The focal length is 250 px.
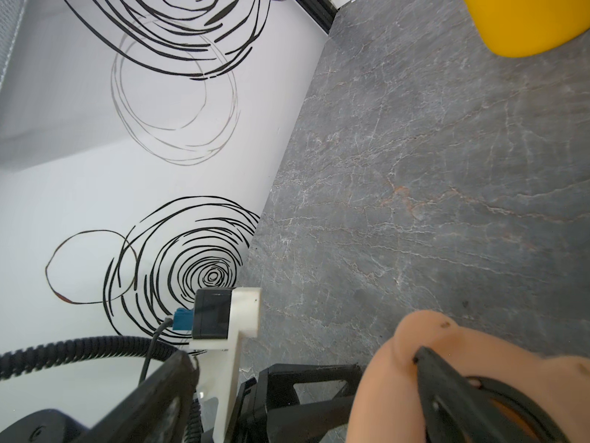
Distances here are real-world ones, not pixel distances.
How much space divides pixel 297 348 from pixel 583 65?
32.3 cm

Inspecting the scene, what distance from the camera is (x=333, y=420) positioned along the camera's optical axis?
0.482 feet

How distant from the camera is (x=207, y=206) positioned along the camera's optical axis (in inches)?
18.92

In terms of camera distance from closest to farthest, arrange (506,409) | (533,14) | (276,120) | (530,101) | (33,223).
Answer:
(506,409)
(533,14)
(530,101)
(33,223)
(276,120)

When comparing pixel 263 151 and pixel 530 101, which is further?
pixel 263 151

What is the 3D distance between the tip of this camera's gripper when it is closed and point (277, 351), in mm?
243

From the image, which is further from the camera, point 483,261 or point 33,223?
point 33,223

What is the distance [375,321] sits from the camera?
21.9 centimetres

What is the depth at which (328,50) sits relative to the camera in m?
0.433

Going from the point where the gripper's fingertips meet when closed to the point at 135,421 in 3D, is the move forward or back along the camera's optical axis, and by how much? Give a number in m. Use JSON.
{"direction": "back", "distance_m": 0.030}

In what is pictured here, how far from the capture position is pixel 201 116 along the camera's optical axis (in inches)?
17.40

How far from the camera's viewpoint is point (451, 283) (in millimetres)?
180

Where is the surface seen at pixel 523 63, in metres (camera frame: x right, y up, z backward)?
(0.173, 0.112, -0.182)

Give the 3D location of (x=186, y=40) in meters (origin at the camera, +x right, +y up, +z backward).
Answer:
(-0.176, 0.275, -0.409)

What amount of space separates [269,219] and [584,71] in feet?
1.214

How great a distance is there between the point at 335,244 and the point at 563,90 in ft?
0.693

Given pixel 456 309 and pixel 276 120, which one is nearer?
pixel 456 309

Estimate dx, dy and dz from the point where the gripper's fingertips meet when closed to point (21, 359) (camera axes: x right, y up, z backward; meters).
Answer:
(-0.120, -0.004, -0.014)

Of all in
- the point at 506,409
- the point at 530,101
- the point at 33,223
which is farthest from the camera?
the point at 33,223

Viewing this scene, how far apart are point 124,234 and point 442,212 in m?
0.467

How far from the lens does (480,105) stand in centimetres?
19.8

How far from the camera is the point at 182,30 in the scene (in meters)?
0.403

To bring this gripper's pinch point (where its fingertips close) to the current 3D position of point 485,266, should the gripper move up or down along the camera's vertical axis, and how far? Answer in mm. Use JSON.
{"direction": "up", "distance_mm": 21}

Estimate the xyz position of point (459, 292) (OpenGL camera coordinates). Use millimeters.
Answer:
(118, -47, -174)

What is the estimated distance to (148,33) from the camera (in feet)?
1.261

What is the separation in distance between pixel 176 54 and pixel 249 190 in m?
0.241

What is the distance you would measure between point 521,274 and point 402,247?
8.3 centimetres
